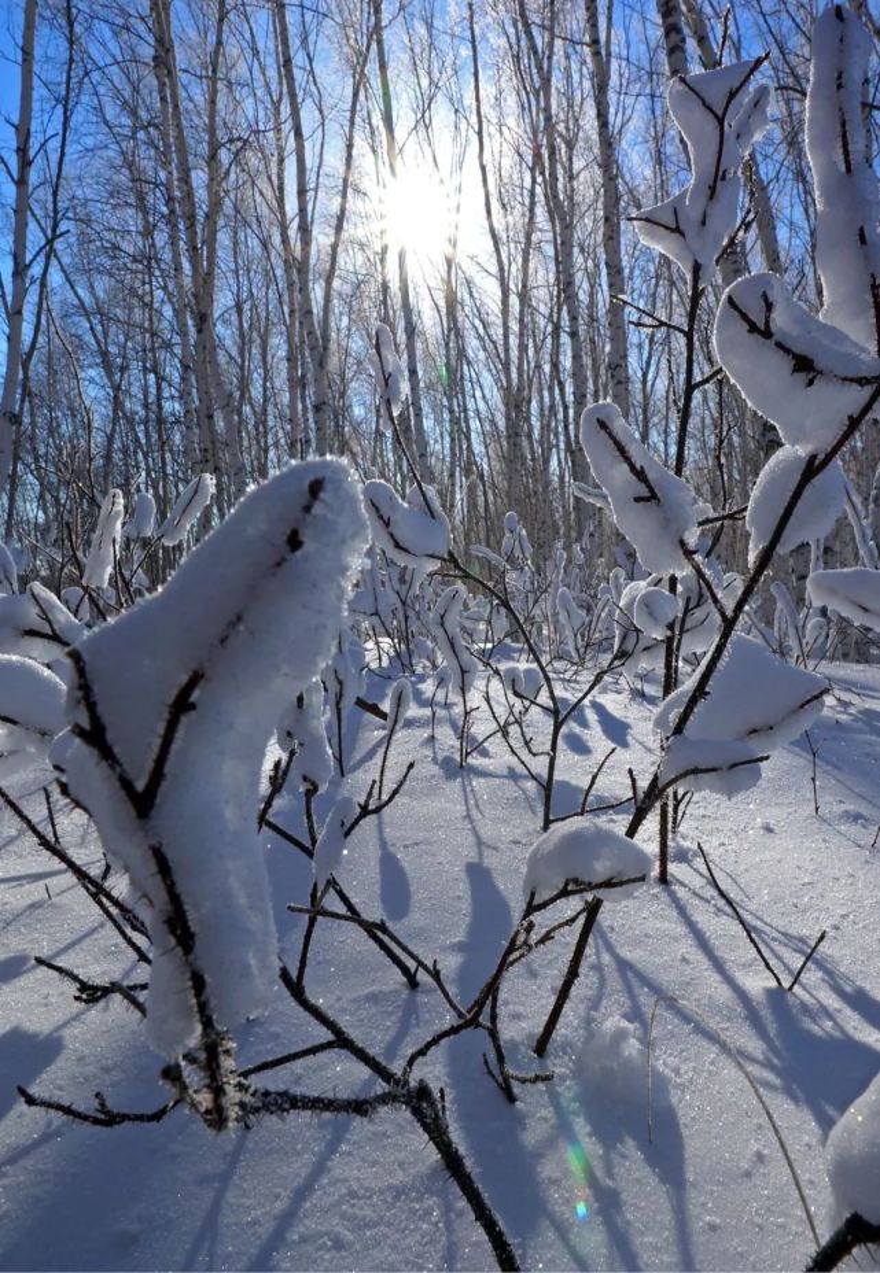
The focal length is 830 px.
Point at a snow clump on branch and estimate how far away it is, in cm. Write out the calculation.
Position in the image: (209, 735)
Edges: (155, 1044), (283, 472)
Span in the image = √((283 − 155)² + (1044 − 472)²) = 586 px
Real span ≈ 23.0 cm
Depth = focal length × real span / span in the image = 830 × 23.0 / 586 = 32.6 cm
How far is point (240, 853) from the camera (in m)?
0.344
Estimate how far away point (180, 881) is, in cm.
33.0
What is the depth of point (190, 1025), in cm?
33.9
